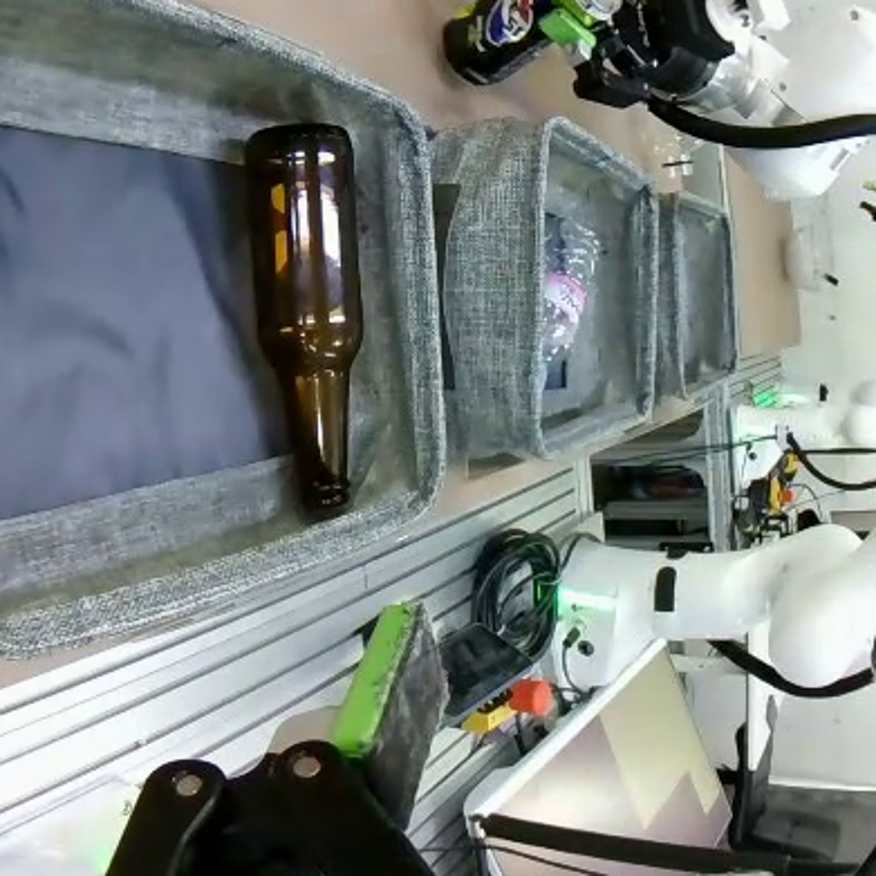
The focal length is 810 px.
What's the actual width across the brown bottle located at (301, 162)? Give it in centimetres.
5.2 cm

